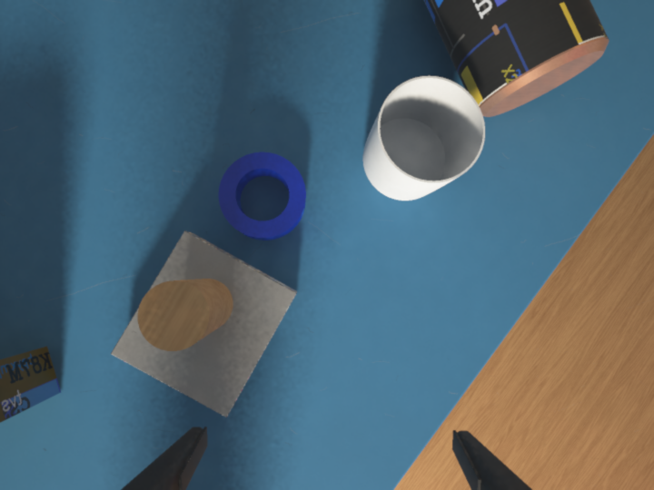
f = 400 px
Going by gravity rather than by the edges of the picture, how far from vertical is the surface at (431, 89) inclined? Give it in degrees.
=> 0 degrees
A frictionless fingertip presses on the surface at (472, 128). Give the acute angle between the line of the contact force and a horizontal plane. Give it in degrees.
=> 0 degrees
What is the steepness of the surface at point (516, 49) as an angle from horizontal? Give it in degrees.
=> 43 degrees
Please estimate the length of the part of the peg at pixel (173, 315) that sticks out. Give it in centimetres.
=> 6 cm
